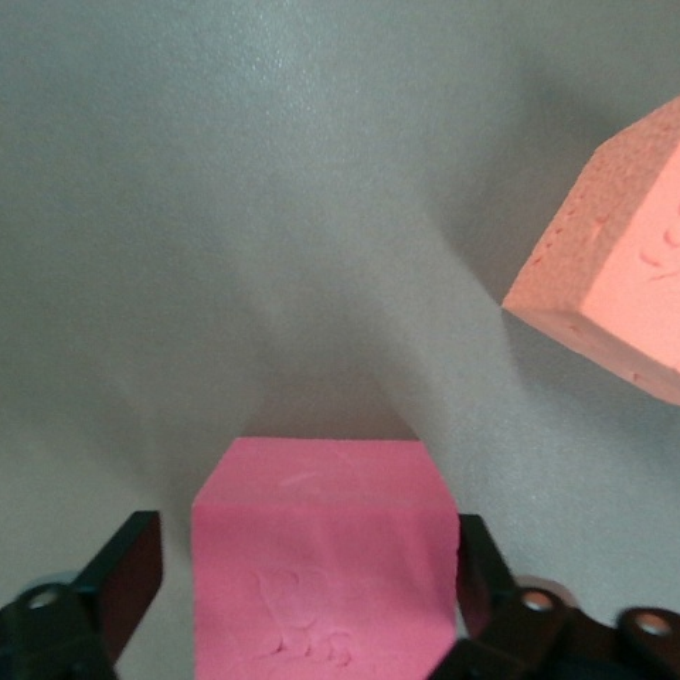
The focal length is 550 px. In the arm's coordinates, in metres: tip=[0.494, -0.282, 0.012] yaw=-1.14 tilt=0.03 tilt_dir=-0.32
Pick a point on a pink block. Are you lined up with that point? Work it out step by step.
Pink block: pixel (326, 539)
Going straight down, the gripper lands at: (307, 553)
Error right in the image ≈ 0.006 m
Error up in the image ≈ 0.021 m
Image right, in the arm's axes = (cos(yaw), sin(yaw)) = (cos(-1.14), sin(-1.14)) = (0.418, -0.909)
Image up, in the arm's axes = (-sin(yaw), cos(yaw)) = (0.909, 0.418)
Move = error right × image right + error up × image up = 0.006 × (0.418, -0.909) + 0.021 × (0.909, 0.418) = (0.022, 0.003) m
Target = tip + move = (0.494, -0.282) + (0.022, 0.003) = (0.516, -0.279) m
Distance to move = √(0.022² + 0.003²) = 0.022 m
Lined up (within 0.02 m)? 0.022 ≥ 0.02, so no
